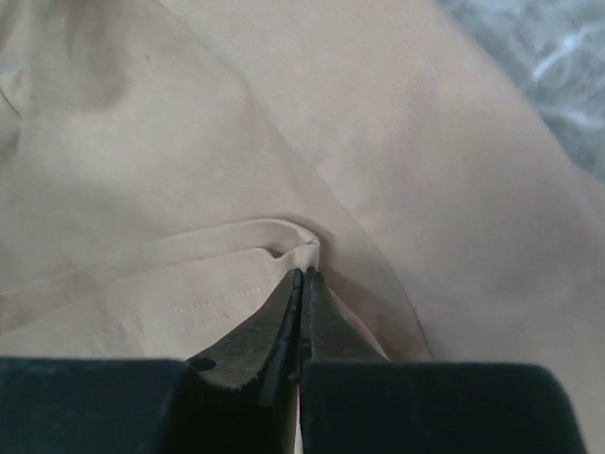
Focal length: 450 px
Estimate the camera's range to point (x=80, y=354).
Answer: Close to 17.9 cm.
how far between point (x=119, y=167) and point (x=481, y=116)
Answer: I'd say 12.2 cm.
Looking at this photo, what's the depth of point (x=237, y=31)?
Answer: About 14.1 cm.
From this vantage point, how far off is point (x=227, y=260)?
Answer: About 16.2 cm from the camera.
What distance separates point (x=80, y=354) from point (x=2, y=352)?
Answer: Estimated: 3.3 cm.
